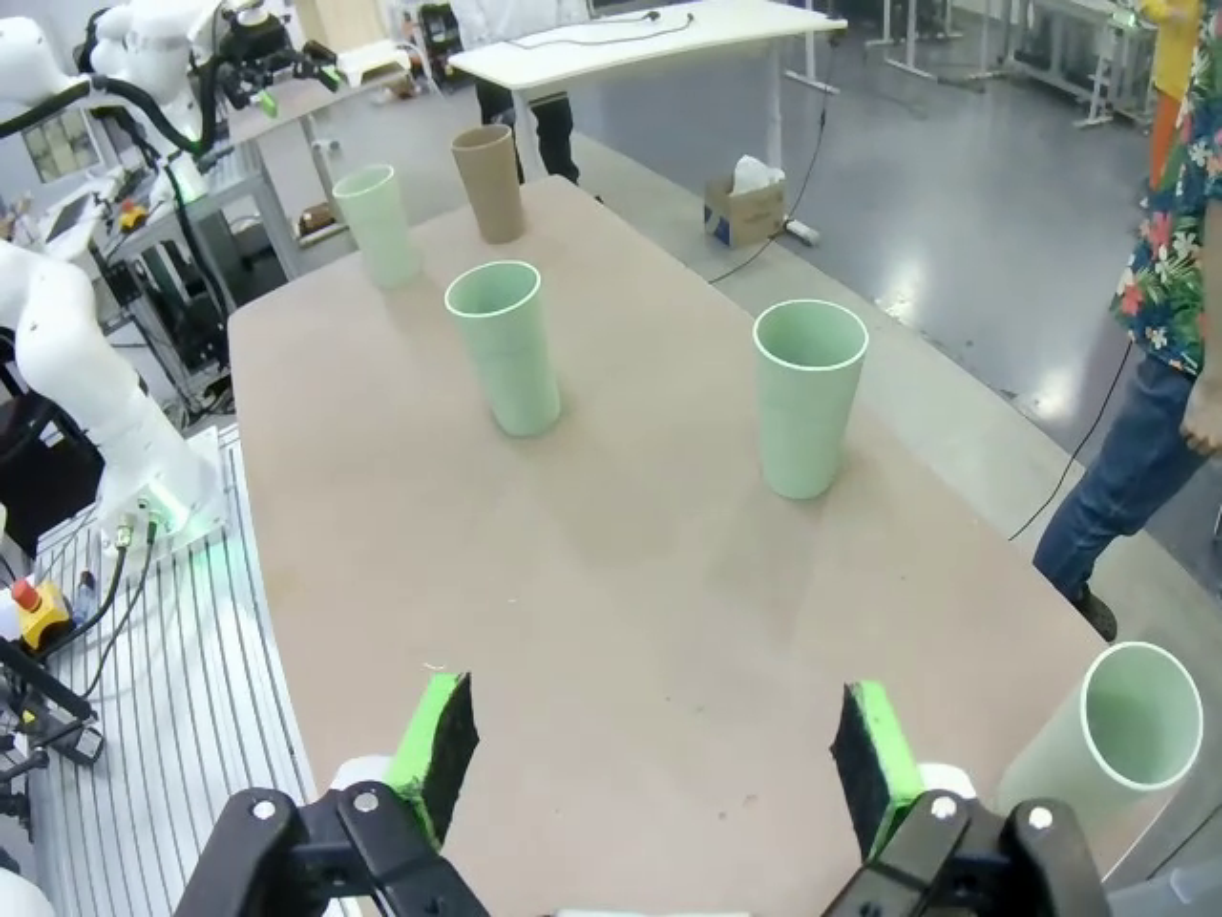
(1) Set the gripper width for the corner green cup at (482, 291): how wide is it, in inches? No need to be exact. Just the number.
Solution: 3
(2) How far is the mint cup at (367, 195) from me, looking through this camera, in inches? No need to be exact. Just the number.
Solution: 32
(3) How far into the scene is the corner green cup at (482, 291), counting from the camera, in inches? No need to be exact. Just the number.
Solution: 25
